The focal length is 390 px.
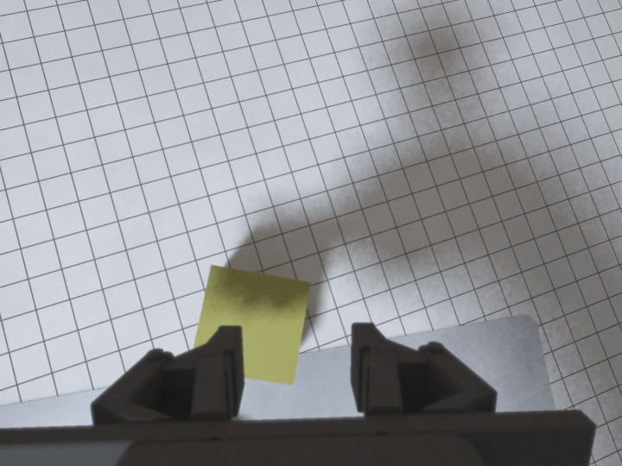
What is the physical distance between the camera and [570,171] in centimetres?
26.5

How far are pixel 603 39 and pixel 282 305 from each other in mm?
307

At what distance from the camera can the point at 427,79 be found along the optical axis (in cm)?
26.1

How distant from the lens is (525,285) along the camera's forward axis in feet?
0.816

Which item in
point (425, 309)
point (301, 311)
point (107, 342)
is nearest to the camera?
point (301, 311)

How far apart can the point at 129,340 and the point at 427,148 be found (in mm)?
214

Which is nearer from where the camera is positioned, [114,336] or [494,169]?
[114,336]

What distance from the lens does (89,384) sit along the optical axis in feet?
0.681

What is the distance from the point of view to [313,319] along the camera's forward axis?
228 millimetres

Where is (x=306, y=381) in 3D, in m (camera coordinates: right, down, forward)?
(-0.003, 0.085, 0.221)

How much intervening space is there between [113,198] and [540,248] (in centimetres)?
26.8

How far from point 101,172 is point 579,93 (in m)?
0.323

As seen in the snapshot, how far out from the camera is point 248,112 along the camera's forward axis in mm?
241

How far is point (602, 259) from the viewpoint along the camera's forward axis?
0.258m

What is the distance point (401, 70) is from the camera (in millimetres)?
259

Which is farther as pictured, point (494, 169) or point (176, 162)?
point (494, 169)

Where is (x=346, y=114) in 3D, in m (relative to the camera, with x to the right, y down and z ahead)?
(0.023, -0.077, 0.250)

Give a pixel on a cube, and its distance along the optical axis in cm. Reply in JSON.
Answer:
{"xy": [259, 318], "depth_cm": 17.8}
